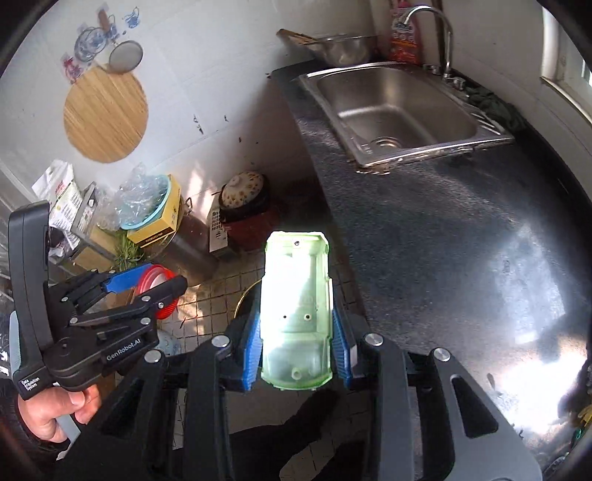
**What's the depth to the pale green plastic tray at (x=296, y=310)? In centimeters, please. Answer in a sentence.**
The camera is separated from the pale green plastic tray at (x=296, y=310) by 9.9 centimeters.

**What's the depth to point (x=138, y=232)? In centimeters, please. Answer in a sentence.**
The camera is separated from point (x=138, y=232) by 83.6 centimeters.

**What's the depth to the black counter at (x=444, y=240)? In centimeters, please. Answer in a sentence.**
The camera is separated from the black counter at (x=444, y=240) by 24.2 centimeters.

